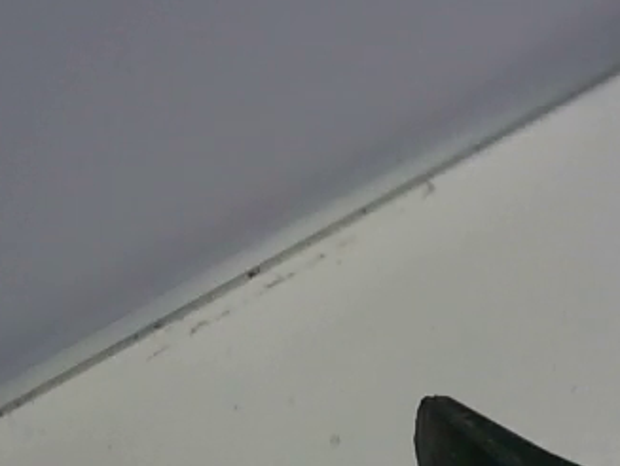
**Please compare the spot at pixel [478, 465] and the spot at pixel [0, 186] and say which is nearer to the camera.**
The spot at pixel [478, 465]

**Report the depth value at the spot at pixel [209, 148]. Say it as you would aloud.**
Fifty-five centimetres

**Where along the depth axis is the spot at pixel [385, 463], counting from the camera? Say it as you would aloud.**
Fifty-four centimetres

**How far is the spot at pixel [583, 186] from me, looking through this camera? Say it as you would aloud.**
Sixty-seven centimetres

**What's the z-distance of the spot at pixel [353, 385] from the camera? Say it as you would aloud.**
Fifty-eight centimetres

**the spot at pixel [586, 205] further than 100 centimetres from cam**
No

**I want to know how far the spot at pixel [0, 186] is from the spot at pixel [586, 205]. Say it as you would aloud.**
Forty-seven centimetres

